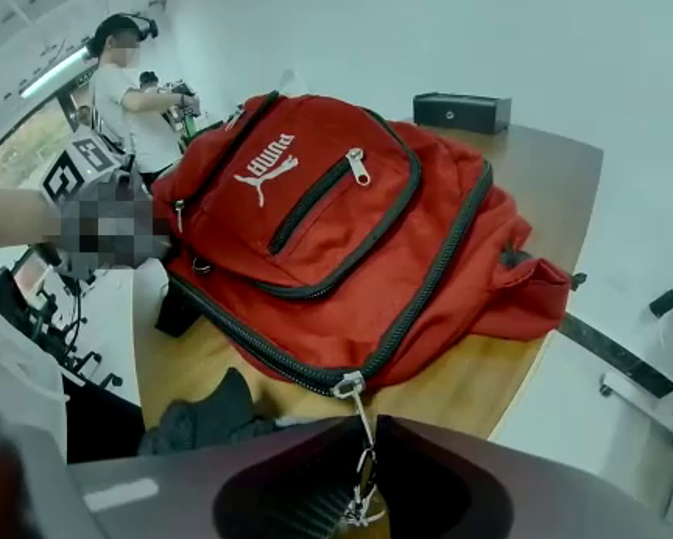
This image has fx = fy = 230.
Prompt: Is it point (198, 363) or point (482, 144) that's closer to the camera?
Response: point (198, 363)

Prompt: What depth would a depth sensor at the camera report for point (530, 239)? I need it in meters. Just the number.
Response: 0.196

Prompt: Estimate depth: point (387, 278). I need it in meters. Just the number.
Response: 0.184

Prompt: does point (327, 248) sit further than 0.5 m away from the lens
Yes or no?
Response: No

